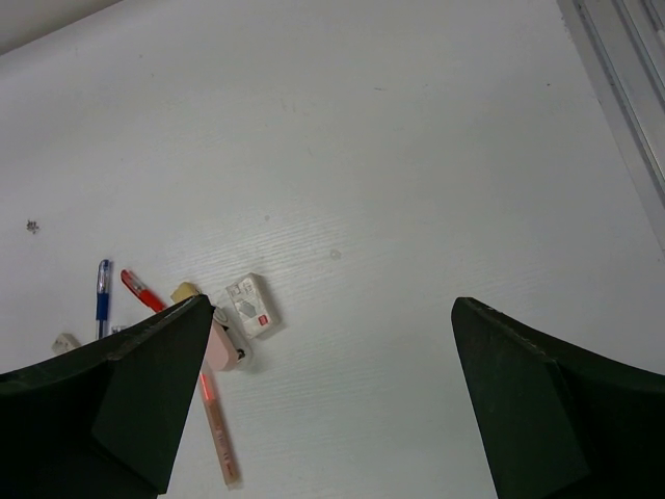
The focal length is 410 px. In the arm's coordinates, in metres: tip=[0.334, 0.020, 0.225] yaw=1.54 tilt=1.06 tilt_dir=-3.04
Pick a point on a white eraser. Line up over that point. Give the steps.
White eraser: pixel (247, 295)
Where the gripper would land: (394, 317)
Gap right in the picture ≈ -0.134 m
Gap up in the picture ≈ 0.021 m
Picture right, in the arm's axes = (cos(yaw), sin(yaw)) = (cos(1.54), sin(1.54)) = (0.031, 1.000)
Picture up, in the arm's axes = (-sin(yaw), cos(yaw)) = (-1.000, 0.031)
Move = gap right · picture right + gap up · picture up = -0.134 · (0.031, 1.000) + 0.021 · (-1.000, 0.031) = (-0.025, -0.133) m
New position = tip + move = (0.334, 0.020) + (-0.025, -0.133) = (0.309, -0.113) m
Length of the move = √((-0.025)² + (-0.133)²) = 0.135 m
Lined up to begin with (within 0.02 m)? 0.135 ≥ 0.02, so no
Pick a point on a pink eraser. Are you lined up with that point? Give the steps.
Pink eraser: pixel (220, 352)
Where the gripper would land: (394, 317)
Gap right in the picture ≈ -0.148 m
Gap up in the picture ≈ -0.031 m
Picture right, in the arm's axes = (cos(yaw), sin(yaw)) = (cos(1.54), sin(1.54)) = (0.031, 1.000)
Picture up, in the arm's axes = (-sin(yaw), cos(yaw)) = (-1.000, 0.031)
Move = gap right · picture right + gap up · picture up = -0.148 · (0.031, 1.000) + (-0.031) · (-1.000, 0.031) = (0.026, -0.149) m
New position = tip + move = (0.334, 0.020) + (0.026, -0.149) = (0.360, -0.129) m
Length of the move = √(0.026² + (-0.149)²) = 0.151 m
Lined up (within 0.02 m)? 0.151 ≥ 0.02, so no
